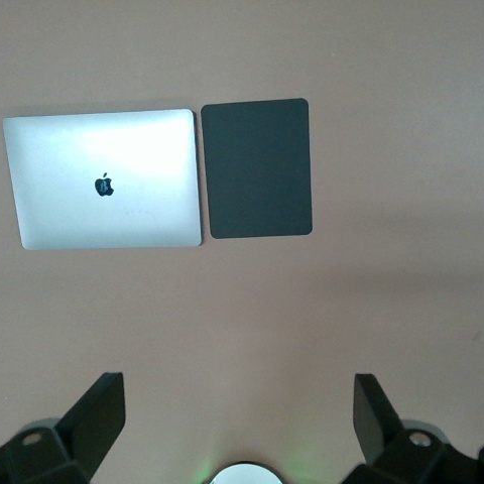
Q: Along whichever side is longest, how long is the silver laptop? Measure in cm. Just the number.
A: 30.5
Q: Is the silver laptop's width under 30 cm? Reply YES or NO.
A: YES
